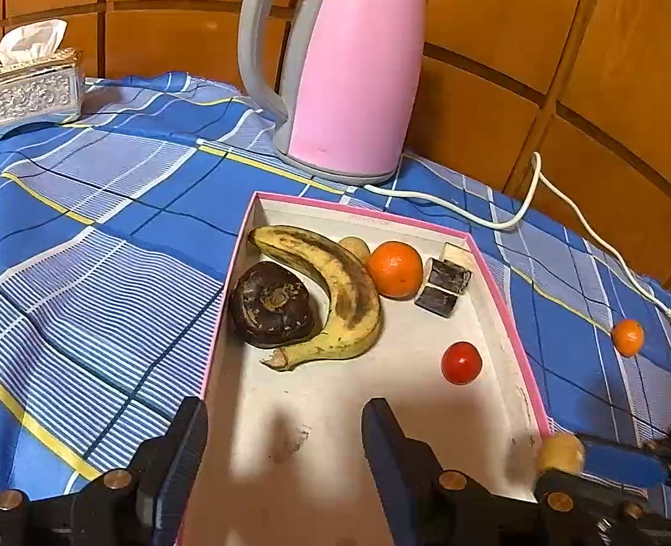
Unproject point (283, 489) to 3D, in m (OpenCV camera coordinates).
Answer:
(-0.021, 0.099, 0.154)

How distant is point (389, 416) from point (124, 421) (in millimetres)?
133

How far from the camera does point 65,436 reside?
13.7 centimetres

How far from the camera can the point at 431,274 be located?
0.254 m

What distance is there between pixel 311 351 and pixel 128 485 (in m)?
0.144

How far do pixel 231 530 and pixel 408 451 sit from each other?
101 mm

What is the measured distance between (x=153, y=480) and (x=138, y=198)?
295 mm

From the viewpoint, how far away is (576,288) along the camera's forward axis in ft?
1.276

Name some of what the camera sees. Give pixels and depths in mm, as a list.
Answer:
- red tomato (460, 363): 216 mm
- silver tissue box (28, 90): 340 mm
- pink kettle (346, 64): 309 mm
- dark round fruit (273, 303): 208 mm
- spotty banana (335, 295): 232 mm

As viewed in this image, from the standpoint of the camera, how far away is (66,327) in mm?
183

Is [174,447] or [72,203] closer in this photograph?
[174,447]

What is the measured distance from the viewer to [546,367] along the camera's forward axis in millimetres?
269

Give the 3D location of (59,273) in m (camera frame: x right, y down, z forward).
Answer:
(-0.187, -0.004, 0.211)

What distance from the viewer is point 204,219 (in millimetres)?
297

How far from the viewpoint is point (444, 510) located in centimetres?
6.9

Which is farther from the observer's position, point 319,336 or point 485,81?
point 485,81

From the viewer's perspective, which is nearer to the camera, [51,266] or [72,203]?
[51,266]

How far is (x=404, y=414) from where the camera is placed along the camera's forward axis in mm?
202
